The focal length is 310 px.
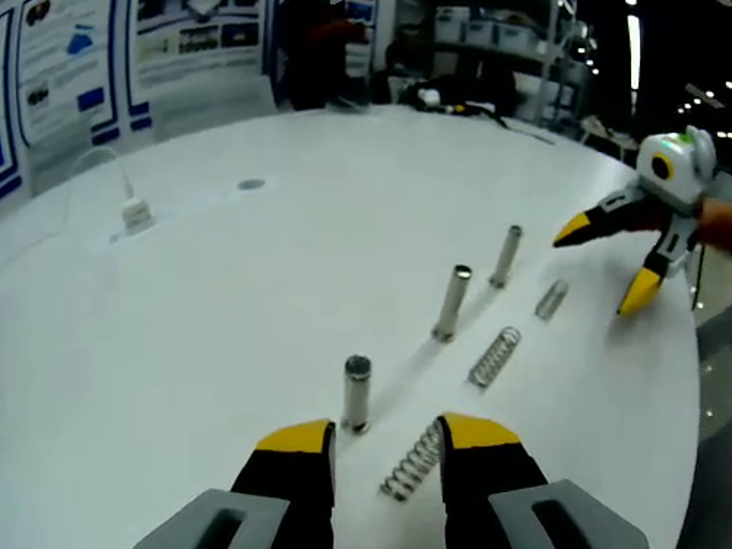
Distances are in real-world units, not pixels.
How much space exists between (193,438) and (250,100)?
3.401ft

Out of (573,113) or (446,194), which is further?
(573,113)

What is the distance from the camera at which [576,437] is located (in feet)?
0.47

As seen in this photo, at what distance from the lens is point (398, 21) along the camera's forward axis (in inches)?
84.11

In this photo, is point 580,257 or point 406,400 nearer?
point 406,400

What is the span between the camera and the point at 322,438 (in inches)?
3.38

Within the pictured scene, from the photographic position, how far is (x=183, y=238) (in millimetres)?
295

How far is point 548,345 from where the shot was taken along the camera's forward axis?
0.674 feet

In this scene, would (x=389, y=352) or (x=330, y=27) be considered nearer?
(x=389, y=352)

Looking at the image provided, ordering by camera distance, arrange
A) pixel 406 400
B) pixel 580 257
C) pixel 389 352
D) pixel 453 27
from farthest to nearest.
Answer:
pixel 453 27
pixel 580 257
pixel 389 352
pixel 406 400

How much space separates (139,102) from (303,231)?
188.9 cm

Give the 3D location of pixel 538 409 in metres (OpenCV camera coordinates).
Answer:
(0.109, 0.086, 0.162)

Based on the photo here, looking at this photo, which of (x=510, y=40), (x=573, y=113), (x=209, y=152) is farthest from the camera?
(x=573, y=113)

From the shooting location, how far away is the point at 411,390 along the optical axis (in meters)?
0.18

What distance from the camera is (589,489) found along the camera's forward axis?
0.11 m

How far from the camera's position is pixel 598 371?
18.1 centimetres

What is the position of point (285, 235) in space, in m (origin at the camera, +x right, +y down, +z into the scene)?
(-0.082, -0.039, 0.306)

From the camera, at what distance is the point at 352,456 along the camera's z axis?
14.2cm

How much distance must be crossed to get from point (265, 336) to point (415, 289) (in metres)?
0.12

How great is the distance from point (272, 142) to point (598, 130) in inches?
214.19

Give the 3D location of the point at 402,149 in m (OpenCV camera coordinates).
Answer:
(0.072, -0.254, 0.593)

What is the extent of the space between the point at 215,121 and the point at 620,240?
42.46 inches

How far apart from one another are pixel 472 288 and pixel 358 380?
0.17 meters
